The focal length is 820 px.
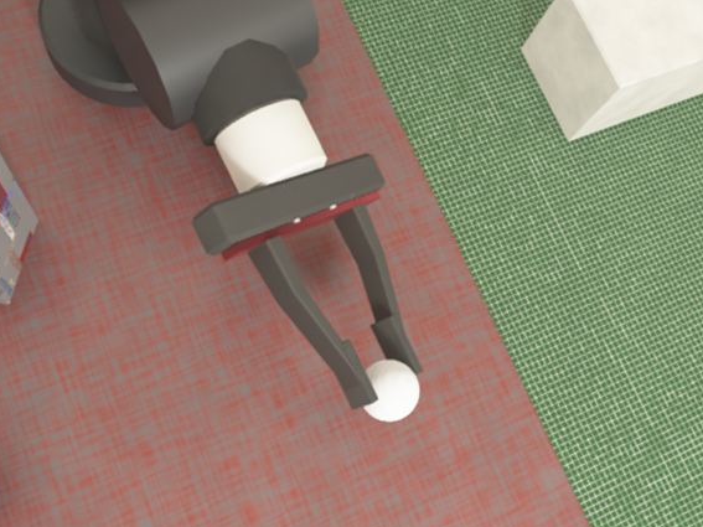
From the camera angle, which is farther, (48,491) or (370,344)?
(370,344)

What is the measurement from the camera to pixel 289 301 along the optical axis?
0.509 meters

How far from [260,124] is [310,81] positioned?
19.2 centimetres

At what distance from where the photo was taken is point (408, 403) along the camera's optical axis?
52.2 centimetres

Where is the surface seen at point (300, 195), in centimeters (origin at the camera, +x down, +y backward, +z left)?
(-4.4, -52.6, 3.3)

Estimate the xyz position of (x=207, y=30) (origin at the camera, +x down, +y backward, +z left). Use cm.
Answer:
(-14.1, -49.7, 8.7)

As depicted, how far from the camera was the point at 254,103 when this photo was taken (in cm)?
50.7

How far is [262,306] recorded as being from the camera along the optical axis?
628 millimetres

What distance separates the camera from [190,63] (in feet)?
1.635

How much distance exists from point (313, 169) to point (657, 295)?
1.119 metres

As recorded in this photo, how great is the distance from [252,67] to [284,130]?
43 millimetres

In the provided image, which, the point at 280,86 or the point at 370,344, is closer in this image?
the point at 280,86

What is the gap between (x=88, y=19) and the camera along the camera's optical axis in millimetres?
596

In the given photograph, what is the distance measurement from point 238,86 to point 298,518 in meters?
0.307

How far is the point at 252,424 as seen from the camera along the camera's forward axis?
1.972ft

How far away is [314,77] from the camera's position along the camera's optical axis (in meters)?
0.693

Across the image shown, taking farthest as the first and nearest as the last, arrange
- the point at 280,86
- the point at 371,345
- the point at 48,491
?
1. the point at 371,345
2. the point at 48,491
3. the point at 280,86
